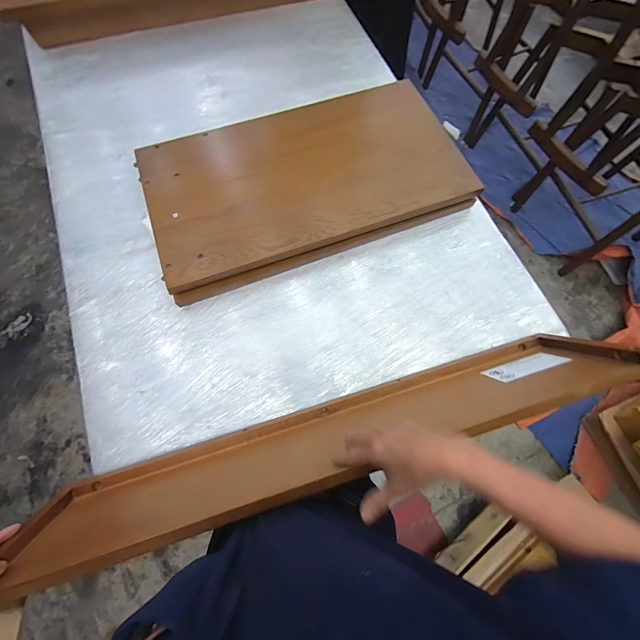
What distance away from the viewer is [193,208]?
2.344 ft

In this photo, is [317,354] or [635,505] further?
[635,505]

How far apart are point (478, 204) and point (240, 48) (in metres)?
0.836

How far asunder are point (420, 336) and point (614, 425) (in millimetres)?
1139

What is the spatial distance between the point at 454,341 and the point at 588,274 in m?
1.471

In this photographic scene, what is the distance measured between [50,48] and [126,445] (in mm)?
1232

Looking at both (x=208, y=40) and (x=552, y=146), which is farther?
(x=552, y=146)

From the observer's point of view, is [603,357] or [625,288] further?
[625,288]

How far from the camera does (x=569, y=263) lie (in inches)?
60.70

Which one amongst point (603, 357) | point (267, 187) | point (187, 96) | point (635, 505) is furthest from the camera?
point (635, 505)

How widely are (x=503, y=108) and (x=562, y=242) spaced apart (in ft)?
2.664

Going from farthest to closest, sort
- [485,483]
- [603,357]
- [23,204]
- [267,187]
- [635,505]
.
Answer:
[23,204], [635,505], [267,187], [603,357], [485,483]

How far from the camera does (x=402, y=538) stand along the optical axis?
1295mm

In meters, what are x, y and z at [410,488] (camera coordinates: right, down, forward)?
(0.099, 0.186, 0.348)

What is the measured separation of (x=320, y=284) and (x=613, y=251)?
1659 millimetres

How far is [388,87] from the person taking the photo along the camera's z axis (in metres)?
0.904

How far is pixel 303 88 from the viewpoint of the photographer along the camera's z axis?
0.890m

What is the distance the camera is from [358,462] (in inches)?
15.14

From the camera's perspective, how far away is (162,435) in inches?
24.16

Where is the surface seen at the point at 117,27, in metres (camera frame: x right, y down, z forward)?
(-0.639, -0.922, 0.997)

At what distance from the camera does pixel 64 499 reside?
0.540 meters

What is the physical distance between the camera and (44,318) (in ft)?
5.348

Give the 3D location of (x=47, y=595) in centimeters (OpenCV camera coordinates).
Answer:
(-103.8, 104.8, 120.7)
